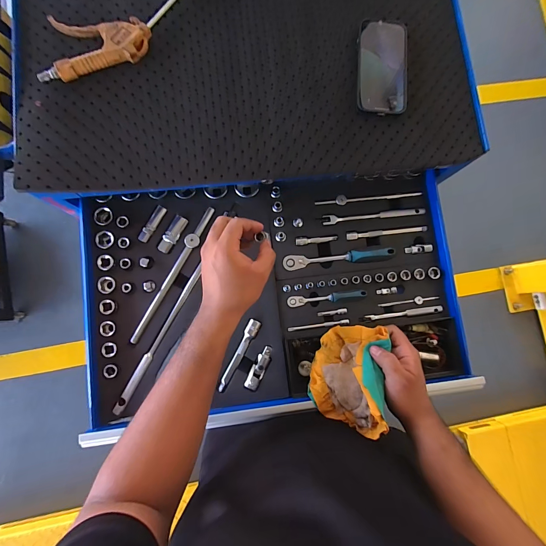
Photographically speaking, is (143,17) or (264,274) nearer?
(264,274)

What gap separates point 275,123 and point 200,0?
232 mm

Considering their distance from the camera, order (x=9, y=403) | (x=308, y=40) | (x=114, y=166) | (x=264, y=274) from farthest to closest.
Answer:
1. (x=9, y=403)
2. (x=308, y=40)
3. (x=114, y=166)
4. (x=264, y=274)

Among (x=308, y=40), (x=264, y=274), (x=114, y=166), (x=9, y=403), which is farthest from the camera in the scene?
(x=9, y=403)

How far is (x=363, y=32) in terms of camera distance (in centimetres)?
46.4

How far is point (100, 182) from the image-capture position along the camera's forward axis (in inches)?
16.40

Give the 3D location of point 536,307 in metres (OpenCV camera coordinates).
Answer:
(1.270, 0.164, 1.455)

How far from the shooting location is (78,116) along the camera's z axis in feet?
1.406

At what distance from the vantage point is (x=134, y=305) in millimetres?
479

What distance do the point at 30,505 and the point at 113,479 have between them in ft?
5.399

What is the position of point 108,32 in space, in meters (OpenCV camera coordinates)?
(-0.236, -0.346, 0.435)

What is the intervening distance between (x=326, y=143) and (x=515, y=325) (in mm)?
1611

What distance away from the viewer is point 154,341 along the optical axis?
47.7 cm

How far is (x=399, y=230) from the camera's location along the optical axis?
0.526 meters

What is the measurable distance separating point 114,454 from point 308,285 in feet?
1.105

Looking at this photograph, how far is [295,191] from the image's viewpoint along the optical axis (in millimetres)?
516

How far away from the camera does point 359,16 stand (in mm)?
485

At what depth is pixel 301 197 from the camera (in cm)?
51.7

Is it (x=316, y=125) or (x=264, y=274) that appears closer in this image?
(x=264, y=274)

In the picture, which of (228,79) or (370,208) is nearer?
(228,79)

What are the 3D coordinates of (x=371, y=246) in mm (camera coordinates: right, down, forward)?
(168, -46, 517)

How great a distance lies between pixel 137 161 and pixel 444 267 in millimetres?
513

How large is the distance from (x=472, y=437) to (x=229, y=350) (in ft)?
4.251
